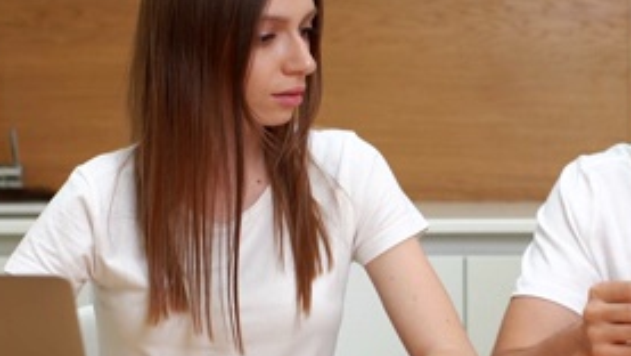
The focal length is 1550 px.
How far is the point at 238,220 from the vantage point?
1.79 m

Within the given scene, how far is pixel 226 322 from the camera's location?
182 cm

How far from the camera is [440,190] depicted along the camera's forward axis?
3.37 metres

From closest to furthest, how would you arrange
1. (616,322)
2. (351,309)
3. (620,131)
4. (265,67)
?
(616,322) < (265,67) < (351,309) < (620,131)

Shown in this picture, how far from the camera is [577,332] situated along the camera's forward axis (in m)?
1.51

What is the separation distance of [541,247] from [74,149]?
5.82 feet

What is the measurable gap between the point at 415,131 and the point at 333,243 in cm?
152

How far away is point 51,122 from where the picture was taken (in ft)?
11.3

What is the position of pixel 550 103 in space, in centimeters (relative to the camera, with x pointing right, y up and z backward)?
(51, 16, -334)

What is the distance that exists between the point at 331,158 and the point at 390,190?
83 millimetres

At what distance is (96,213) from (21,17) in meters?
1.74

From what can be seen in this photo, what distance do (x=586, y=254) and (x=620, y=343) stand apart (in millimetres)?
450

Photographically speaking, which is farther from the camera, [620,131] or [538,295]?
[620,131]

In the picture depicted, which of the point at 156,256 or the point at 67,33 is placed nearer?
the point at 156,256

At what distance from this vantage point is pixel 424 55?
11.0 feet

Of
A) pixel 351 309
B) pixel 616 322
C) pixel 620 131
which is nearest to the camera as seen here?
pixel 616 322

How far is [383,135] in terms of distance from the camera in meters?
3.38

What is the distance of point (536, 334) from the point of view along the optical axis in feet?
5.76

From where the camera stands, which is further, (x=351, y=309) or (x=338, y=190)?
(x=351, y=309)

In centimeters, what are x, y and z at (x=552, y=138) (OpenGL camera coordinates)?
(51, 9, -334)

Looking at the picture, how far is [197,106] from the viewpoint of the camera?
1768mm

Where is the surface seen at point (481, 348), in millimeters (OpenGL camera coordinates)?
(274, -279, -2553)

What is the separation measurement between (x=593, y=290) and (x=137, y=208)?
1.93 feet
